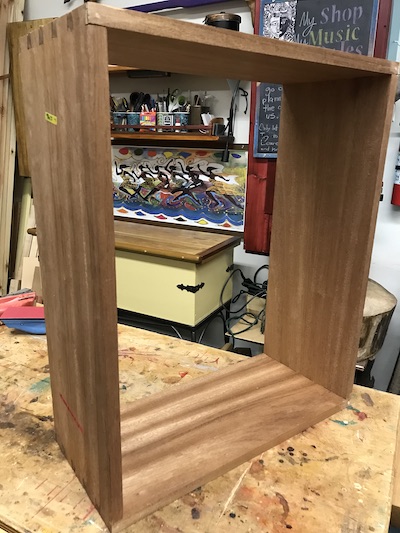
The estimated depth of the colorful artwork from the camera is 2.19 m.
